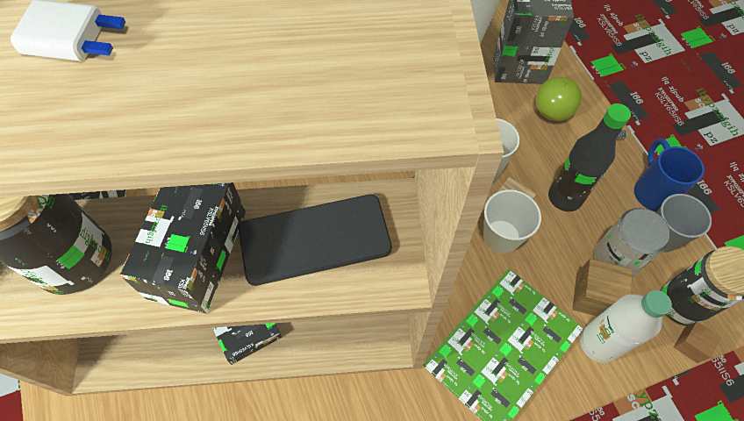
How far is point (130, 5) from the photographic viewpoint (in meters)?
0.365

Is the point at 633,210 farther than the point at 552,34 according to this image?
No

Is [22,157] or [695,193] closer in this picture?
[22,157]

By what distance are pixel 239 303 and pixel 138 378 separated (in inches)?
13.53

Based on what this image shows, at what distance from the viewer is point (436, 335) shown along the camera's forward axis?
841 millimetres

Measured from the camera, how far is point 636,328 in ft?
2.282

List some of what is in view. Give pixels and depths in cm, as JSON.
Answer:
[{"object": "cup", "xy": [510, 220], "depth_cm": 91.8}, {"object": "bottle", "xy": [588, 160], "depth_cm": 81.3}]

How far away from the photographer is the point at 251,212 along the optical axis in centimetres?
60.8

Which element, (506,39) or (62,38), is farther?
(506,39)

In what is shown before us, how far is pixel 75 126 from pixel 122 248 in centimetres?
29.7

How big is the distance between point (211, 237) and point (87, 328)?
0.523 ft

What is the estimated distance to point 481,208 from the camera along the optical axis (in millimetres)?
371

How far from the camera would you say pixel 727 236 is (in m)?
1.680

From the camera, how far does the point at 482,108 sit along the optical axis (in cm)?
32.6

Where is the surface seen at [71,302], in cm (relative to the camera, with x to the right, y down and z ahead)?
(-30.2, 9.2, 56.1)

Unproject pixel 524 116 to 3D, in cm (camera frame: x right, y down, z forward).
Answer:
(28.1, -17.4, 103.0)

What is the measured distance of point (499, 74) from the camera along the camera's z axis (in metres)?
1.046

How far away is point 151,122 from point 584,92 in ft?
3.025
